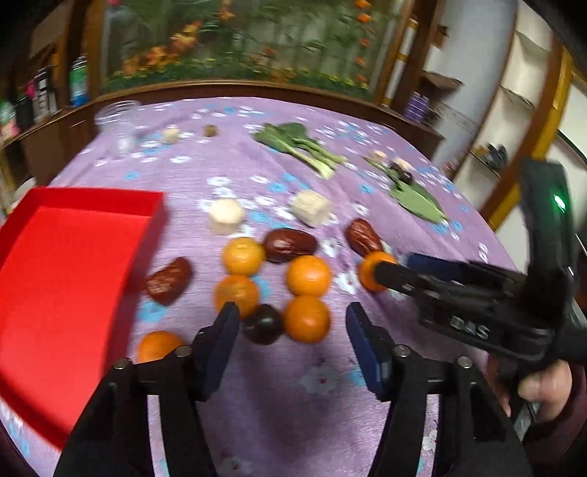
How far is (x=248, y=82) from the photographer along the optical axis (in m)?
0.97

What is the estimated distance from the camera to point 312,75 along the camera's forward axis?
3.496 ft

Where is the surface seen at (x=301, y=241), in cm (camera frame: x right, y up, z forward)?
(0.7, 0.4, 18.9)

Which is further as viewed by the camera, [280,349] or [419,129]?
[419,129]

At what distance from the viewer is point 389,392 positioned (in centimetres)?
6.1

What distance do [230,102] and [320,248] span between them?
0.52m

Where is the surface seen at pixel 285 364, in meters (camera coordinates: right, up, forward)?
(-0.005, -0.081, 0.140)

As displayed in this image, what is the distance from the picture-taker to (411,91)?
44.89 inches

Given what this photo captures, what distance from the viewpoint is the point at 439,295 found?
99 millimetres

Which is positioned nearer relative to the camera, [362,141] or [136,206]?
[136,206]

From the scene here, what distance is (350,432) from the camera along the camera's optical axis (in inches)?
4.39

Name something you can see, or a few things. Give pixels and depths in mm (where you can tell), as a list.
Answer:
- dark plum (262, 324): 138 mm
- smaller date (169, 281): 143 mm
- red tray (55, 279)

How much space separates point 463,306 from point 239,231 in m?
0.19

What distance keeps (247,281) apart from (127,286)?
87mm

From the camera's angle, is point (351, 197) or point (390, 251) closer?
point (390, 251)

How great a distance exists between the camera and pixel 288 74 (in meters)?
1.03

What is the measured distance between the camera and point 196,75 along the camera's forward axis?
0.89 m

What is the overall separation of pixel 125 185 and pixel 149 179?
0.120 feet
